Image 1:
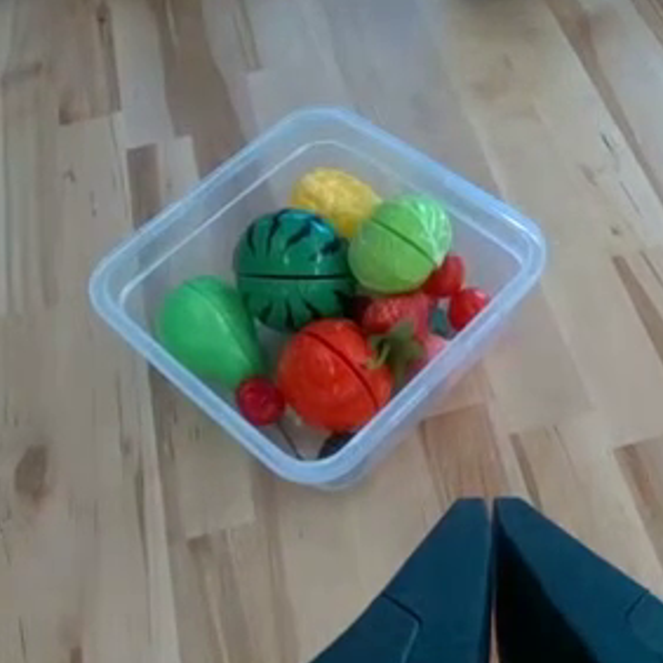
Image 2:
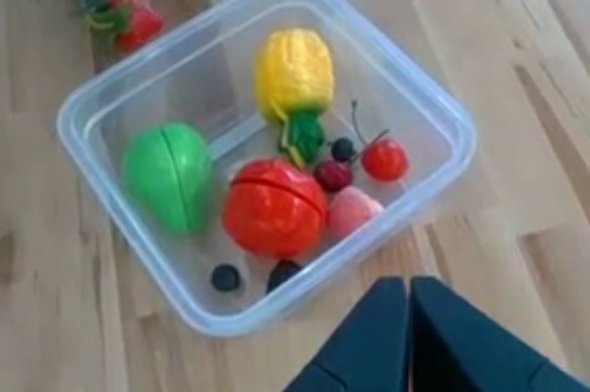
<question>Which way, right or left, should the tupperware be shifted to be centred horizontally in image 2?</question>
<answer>right</answer>
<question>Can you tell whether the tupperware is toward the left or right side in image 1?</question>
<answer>left</answer>
